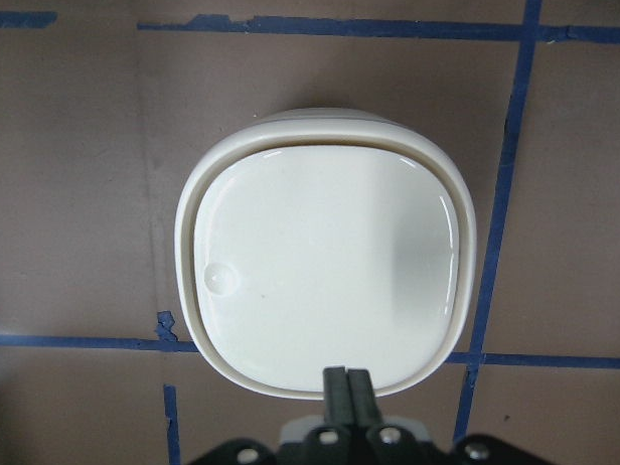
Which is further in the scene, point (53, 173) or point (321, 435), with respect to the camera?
point (53, 173)

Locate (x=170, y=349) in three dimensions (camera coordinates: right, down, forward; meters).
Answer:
(-0.111, 0.093, 0.372)

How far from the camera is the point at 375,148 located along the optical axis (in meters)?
0.181

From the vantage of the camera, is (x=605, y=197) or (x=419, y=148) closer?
(x=419, y=148)

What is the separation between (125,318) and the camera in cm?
36.4

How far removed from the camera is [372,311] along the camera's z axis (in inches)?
8.00

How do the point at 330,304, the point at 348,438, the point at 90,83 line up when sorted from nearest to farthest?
the point at 348,438, the point at 330,304, the point at 90,83

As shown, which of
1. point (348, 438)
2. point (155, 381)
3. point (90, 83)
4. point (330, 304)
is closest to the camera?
point (348, 438)

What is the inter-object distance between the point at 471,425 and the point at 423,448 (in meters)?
0.315

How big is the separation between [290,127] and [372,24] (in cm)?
14.8

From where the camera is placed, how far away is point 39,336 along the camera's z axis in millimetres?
373

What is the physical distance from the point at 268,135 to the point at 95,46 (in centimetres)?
19.1

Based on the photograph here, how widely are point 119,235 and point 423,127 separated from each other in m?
0.229

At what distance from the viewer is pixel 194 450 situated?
405 mm

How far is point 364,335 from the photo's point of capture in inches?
8.14

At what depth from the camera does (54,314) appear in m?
0.366

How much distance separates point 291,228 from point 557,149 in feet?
0.710

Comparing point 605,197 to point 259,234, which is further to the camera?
point 605,197

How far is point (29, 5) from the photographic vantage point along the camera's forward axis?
0.294 meters

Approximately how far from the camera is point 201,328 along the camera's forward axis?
21.5 centimetres

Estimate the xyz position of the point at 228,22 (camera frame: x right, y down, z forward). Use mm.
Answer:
(-51, -132, 291)

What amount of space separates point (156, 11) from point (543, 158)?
270 mm

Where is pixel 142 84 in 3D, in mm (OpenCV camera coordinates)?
(-110, -98, 306)
